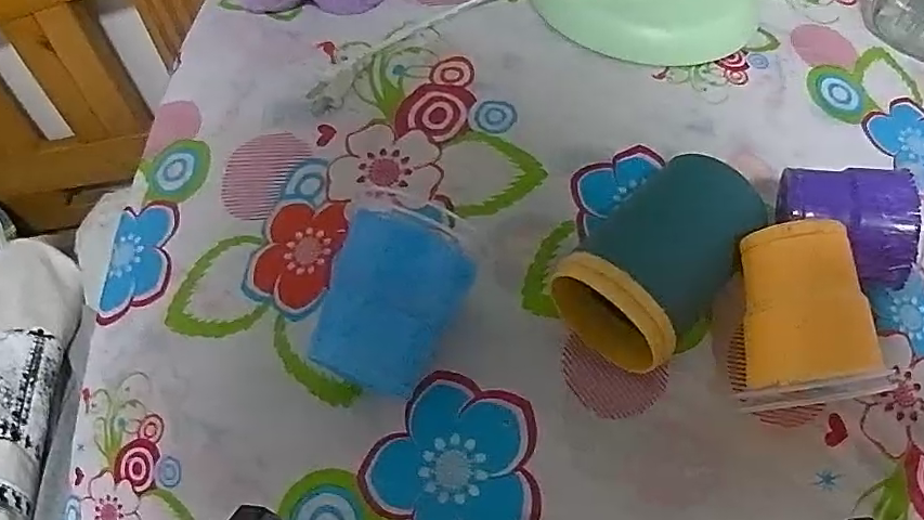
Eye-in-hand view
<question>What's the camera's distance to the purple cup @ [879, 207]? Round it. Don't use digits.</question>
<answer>Thirty-one centimetres</answer>
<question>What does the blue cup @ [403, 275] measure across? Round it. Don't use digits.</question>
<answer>Six centimetres</answer>
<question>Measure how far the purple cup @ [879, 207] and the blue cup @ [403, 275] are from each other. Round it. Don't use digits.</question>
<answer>Twenty-four centimetres</answer>
